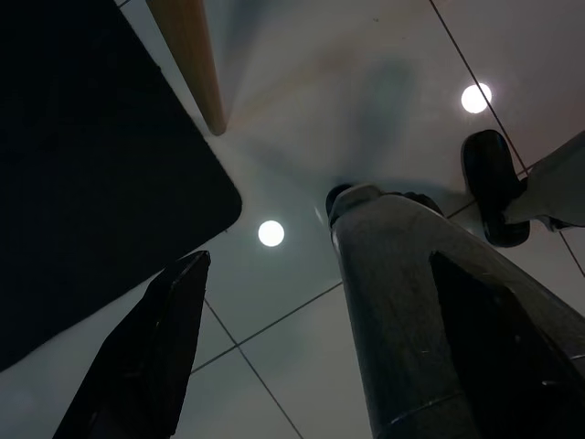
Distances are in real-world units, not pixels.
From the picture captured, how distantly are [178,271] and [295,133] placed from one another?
0.51m

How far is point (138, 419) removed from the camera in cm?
7.1

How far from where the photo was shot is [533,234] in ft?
1.99

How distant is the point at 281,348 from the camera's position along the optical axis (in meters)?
0.63

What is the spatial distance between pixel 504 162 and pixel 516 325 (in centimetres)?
56.0

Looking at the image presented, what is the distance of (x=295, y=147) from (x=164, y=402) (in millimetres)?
526

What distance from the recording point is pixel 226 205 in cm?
58.4

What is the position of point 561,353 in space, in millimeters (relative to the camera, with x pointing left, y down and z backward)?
(-50, 25, -68)

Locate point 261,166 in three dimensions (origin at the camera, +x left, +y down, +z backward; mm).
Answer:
(49, -84, -583)

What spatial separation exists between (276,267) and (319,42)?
1.182 ft

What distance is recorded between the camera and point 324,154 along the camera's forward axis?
1.901 feet

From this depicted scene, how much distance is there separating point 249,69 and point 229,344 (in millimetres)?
454

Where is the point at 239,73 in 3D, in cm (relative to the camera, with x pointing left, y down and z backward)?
(8.3, -22.5, -56.1)

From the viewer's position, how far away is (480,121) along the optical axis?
1.894ft

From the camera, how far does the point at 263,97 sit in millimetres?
567

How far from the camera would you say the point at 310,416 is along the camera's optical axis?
2.120 feet

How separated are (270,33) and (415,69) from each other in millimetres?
230

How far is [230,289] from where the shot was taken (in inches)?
24.18
